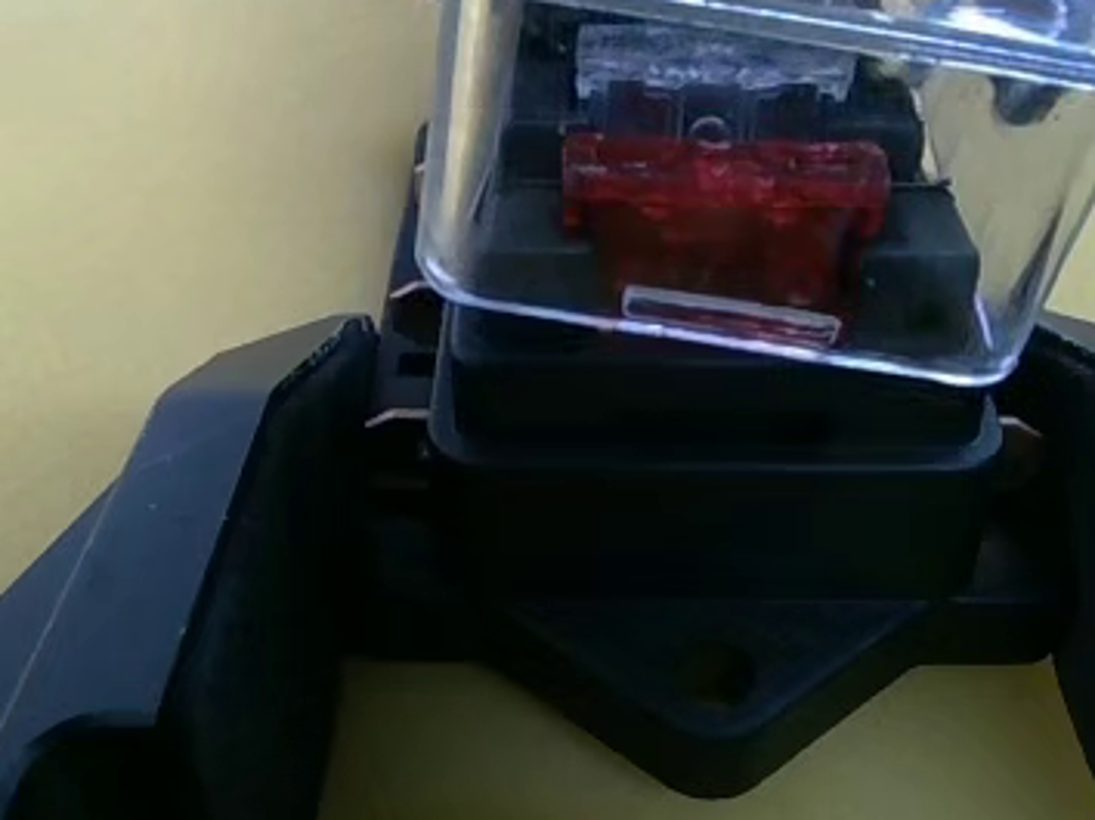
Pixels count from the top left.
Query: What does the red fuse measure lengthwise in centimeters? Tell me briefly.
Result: Roughly 1.8 cm at its longest.
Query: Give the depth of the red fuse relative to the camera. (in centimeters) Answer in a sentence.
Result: It's about 7.1 cm away.
